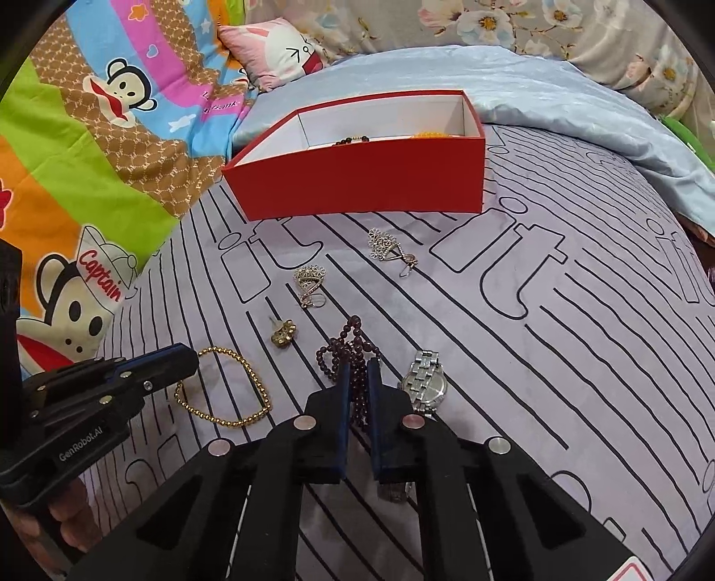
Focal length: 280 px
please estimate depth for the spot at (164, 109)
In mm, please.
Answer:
386 mm.
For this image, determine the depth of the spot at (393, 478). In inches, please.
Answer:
2.6 in.
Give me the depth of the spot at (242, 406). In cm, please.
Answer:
15.3 cm.
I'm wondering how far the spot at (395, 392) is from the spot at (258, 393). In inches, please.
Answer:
3.8 in.
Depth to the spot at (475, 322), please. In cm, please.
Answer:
15.3 cm.
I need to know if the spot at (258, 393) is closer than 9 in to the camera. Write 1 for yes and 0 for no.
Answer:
1
